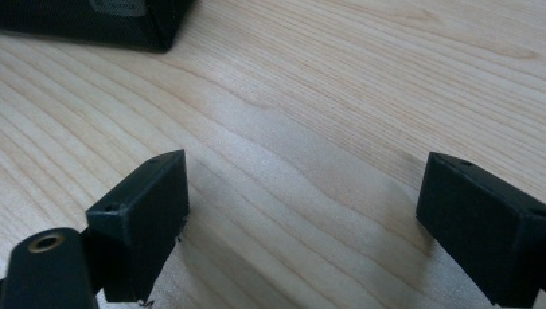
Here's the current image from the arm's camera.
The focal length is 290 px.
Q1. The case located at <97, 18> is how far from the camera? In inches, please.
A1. In this image, the depth of the case located at <97, 18> is roughly 4.7 inches.

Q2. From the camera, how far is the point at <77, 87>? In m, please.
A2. From the lens, the point at <77, 87> is about 0.128 metres away.

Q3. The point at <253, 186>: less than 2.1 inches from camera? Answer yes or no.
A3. no

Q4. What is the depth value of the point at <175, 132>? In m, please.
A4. From where the picture was taken, the point at <175, 132> is about 0.117 metres away.

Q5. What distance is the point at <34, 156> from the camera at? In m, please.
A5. The point at <34, 156> lies at roughly 0.112 metres from the camera.

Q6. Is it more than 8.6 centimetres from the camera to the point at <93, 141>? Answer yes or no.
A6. yes

